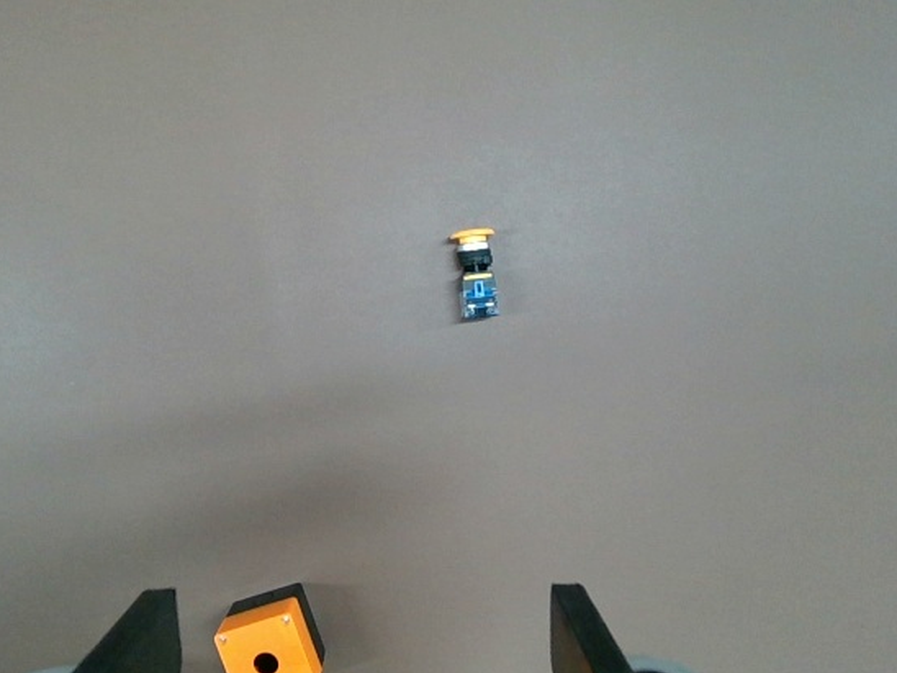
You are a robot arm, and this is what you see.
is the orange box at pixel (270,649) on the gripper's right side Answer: No.
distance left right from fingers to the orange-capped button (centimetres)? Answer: 7.3 to the right
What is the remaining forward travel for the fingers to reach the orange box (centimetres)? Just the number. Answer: 36.5
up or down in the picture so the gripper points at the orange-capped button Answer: up
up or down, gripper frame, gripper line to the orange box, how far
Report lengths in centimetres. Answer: 23.0 down
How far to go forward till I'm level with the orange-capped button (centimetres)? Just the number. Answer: 39.6
